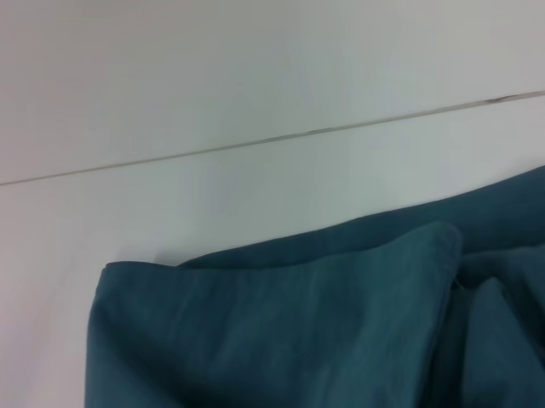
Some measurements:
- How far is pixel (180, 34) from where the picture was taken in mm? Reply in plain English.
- The photo places pixel (180, 34) at a depth of 466 millimetres.
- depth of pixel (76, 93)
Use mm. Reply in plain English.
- In this image, the depth of pixel (76, 93) is roughly 499 millimetres.
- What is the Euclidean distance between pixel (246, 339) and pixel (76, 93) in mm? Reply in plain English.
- A straight line from pixel (246, 339) to pixel (76, 93) would be 329 millimetres long.
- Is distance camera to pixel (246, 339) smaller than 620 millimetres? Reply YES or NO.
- YES
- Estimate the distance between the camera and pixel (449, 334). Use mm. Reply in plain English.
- The distance from the camera to pixel (449, 334) is 241 millimetres.
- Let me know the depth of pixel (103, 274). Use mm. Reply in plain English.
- Pixel (103, 274) lies at roughly 354 millimetres from the camera.
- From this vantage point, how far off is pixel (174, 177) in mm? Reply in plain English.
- From where the picture was taken, pixel (174, 177) is about 383 millimetres away.
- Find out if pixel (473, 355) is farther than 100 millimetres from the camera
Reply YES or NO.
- YES
